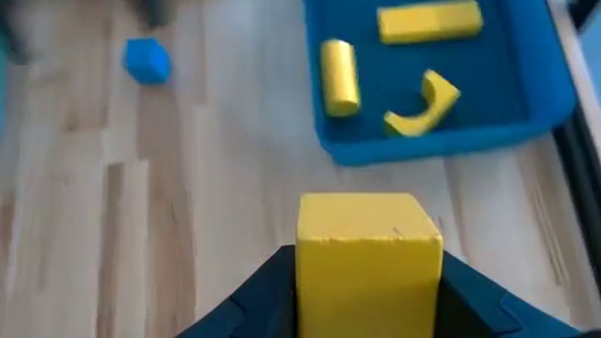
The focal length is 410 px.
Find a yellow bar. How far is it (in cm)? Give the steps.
Location: (338, 59)
Endpoints: (335, 39), (344, 116)
Size in pixels = √((344 - 335)² + (116 - 39)²) = 78 px
Actual size ≈ 7.0 cm
Distance = focal length × actual size / size in pixels = 410 × 7.0 / 78 = 36.8 cm
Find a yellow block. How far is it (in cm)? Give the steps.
Location: (368, 234)
Endpoints: (296, 278), (439, 278)
Size in pixels = 439 - 296 = 143 px
Actual size ≈ 2.9 cm
Distance = focal length × actual size / size in pixels = 410 × 2.9 / 143 = 8.3 cm
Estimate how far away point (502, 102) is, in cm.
35.9
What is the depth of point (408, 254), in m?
0.08
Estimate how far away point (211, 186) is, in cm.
36.9
